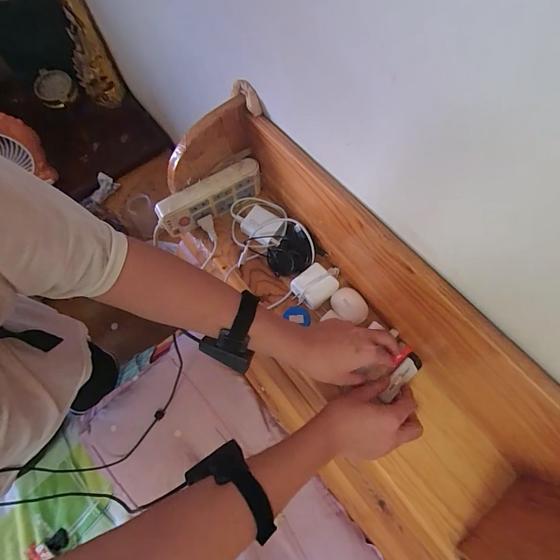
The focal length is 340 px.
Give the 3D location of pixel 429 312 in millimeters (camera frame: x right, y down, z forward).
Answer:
(177, 38, 407)

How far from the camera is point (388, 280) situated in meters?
0.445

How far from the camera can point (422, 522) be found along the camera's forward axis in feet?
1.519

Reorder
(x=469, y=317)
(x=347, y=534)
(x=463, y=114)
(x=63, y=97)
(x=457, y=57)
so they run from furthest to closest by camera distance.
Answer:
(x=63, y=97) > (x=347, y=534) > (x=463, y=114) > (x=457, y=57) > (x=469, y=317)

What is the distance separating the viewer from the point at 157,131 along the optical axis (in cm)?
105.9

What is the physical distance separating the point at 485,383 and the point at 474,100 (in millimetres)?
354

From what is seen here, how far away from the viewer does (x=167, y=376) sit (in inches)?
33.20

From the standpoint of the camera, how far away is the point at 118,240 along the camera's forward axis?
0.362m

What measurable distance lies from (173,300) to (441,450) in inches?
16.24

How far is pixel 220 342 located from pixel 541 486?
432 millimetres

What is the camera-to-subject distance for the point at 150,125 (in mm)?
1059

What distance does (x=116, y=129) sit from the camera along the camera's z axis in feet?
3.452

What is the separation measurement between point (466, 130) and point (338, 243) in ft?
0.766

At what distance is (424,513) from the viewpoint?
45.8cm

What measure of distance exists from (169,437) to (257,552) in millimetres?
301

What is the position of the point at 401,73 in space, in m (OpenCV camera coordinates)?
(0.154, -0.261, 0.436)

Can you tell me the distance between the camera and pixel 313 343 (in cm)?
41.3

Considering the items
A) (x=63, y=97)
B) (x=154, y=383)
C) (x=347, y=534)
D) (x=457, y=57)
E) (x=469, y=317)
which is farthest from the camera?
(x=63, y=97)

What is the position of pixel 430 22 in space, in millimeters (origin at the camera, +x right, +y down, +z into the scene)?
(158, -271, 361)

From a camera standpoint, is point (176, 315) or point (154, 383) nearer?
point (176, 315)

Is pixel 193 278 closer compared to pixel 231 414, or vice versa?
pixel 193 278

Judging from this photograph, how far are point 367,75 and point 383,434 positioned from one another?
0.455 metres

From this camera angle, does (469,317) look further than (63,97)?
No
